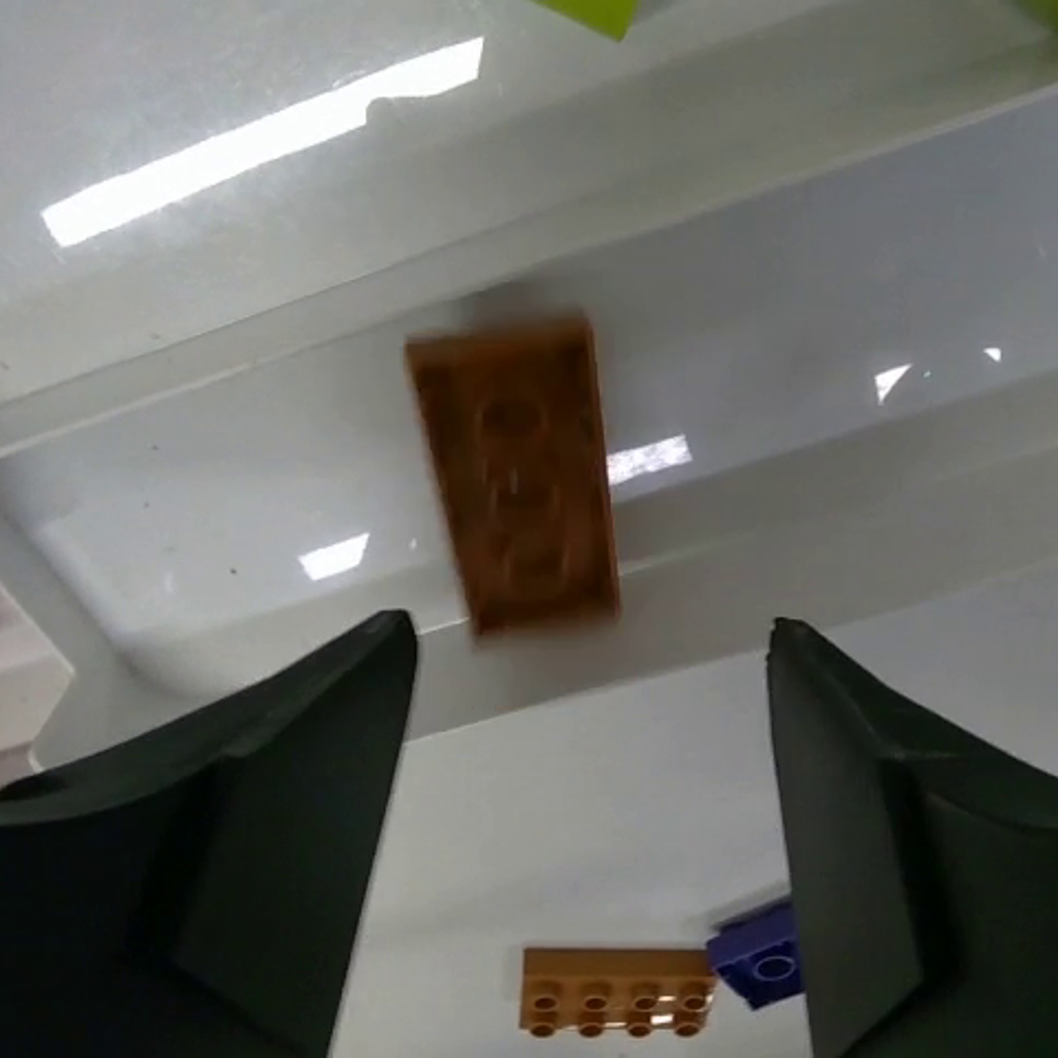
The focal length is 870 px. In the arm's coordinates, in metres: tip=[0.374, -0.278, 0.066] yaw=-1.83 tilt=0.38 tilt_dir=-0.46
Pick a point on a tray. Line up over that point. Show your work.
Tray: pixel (968, 309)
Going straight down, the gripper lands at: (576, 572)
Error right in the image ≈ 0.078 m
Error up in the image ≈ 0.045 m
Image right, in the arm's axes = (cos(yaw), sin(yaw)) = (cos(-1.83), sin(-1.83)) = (-0.256, -0.967)
Image up, in the arm's axes = (-sin(yaw), cos(yaw)) = (0.967, -0.256)
Move = error right * image right + error up * image up = 0.078 * (-0.256, -0.967) + 0.045 * (0.967, -0.256) = (0.024, -0.087) m
Goal = tip + move = (0.374, -0.278) + (0.024, -0.087) = (0.398, -0.365) m
Length of the move = sqrt(0.024^2 + (-0.087)^2) = 0.090 m
Lined up already (within 0.02 m)? 0.090 >= 0.02, so no
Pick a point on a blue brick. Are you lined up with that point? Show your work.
Blue brick: pixel (752, 955)
Going straight down, the gripper lands at: (576, 572)
Error right in the image ≈ 0.053 m
Error up in the image ≈ -0.158 m
Image right, in the arm's axes = (cos(yaw), sin(yaw)) = (cos(-1.83), sin(-1.83)) = (-0.256, -0.967)
Image up, in the arm's axes = (-sin(yaw), cos(yaw)) = (0.967, -0.256)
Move = error right * image right + error up * image up = 0.053 * (-0.256, -0.967) + (-0.158) * (0.967, -0.256) = (-0.166, -0.011) m
Goal = tip + move = (0.374, -0.278) + (-0.166, -0.011) = (0.208, -0.289) m
Length of the move = sqrt((-0.166)^2 + (-0.011)^2) = 0.166 m
Lined up (within 0.02 m)? 0.166 >= 0.02, so no
